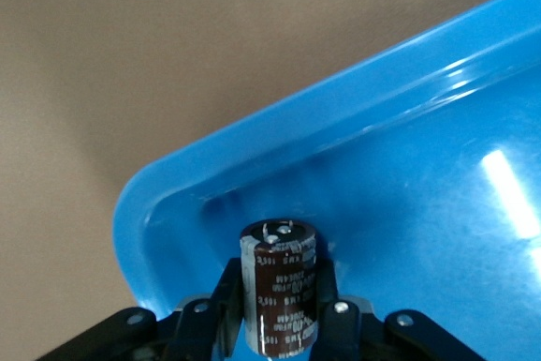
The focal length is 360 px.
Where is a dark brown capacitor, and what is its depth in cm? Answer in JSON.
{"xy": [278, 290], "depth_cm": 13.2}
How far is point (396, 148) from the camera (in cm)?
14.0
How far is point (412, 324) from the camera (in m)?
0.11
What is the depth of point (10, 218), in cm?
19.0
